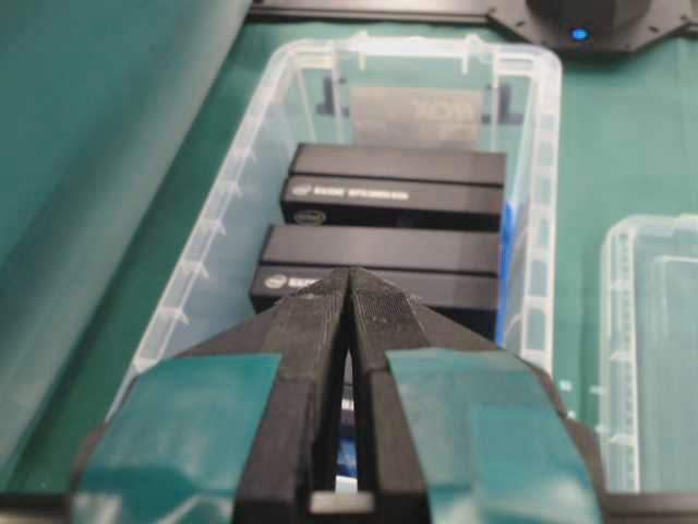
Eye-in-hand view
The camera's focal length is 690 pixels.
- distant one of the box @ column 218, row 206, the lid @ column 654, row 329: the lid
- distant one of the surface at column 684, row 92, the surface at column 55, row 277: the surface at column 684, row 92
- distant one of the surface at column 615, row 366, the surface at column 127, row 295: the surface at column 127, row 295
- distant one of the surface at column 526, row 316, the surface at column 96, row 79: the surface at column 96, row 79
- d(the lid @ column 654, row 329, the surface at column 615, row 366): 0.053m
